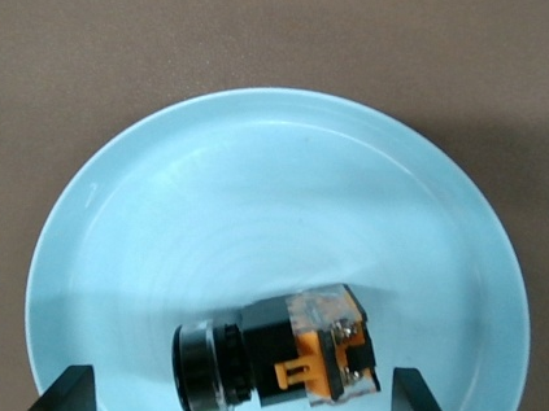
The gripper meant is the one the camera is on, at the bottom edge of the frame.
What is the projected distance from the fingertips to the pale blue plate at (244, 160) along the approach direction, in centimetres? 2.9 cm.
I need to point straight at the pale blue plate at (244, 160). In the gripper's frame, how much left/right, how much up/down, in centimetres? Left: 0.1 cm, then up: 7.7 cm.
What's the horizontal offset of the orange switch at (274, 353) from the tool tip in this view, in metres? Right: 0.010 m.
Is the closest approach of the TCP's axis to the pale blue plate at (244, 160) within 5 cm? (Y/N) N.
